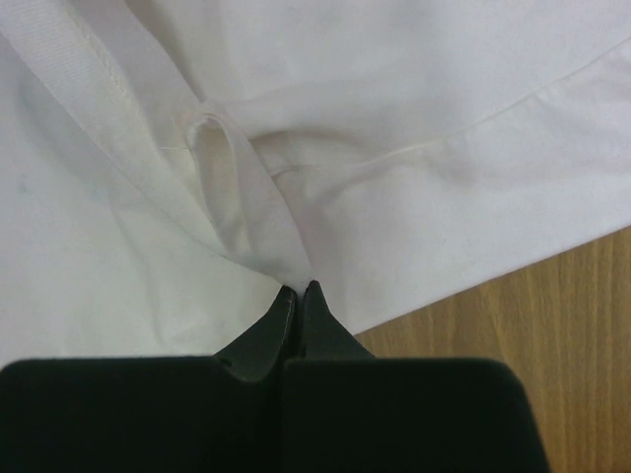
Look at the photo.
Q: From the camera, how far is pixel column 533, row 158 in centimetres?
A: 16.9
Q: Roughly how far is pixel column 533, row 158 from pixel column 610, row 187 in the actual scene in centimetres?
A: 4.2
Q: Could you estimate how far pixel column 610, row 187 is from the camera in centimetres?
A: 17.6
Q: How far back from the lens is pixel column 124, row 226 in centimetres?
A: 16.9
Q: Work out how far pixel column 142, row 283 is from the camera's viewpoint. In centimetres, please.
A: 18.1
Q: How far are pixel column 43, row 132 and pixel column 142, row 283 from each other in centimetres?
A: 7.5
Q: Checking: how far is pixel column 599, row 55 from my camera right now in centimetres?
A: 15.7
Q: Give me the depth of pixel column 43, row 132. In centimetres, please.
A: 15.3
